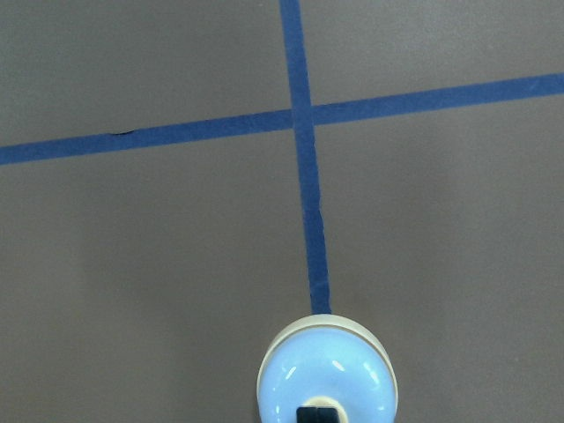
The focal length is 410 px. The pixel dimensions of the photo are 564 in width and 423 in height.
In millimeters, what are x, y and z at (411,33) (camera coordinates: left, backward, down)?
(-63, -198, -86)

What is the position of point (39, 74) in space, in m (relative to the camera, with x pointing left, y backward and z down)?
(0.132, -0.221, -0.074)

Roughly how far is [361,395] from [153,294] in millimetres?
113

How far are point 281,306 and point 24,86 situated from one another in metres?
0.183

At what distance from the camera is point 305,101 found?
20.3 centimetres

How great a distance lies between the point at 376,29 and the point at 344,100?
0.038 metres

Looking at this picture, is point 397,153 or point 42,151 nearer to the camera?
point 397,153

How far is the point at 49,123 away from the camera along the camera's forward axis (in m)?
0.219

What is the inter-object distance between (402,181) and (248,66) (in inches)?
3.79

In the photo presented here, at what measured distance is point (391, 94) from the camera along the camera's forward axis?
19.8 centimetres

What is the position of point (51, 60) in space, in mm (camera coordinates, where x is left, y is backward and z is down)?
(125, -220, -81)

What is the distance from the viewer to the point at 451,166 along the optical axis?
0.194 metres

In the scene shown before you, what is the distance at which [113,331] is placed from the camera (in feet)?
0.697

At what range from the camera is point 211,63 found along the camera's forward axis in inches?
8.24

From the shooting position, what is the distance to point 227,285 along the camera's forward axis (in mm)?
206

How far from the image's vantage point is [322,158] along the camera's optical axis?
202 millimetres

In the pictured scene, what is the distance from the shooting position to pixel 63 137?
21.8 cm

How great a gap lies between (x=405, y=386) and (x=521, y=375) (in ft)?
0.174

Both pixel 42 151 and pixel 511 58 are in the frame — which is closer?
pixel 511 58

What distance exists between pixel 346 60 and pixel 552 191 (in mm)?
115
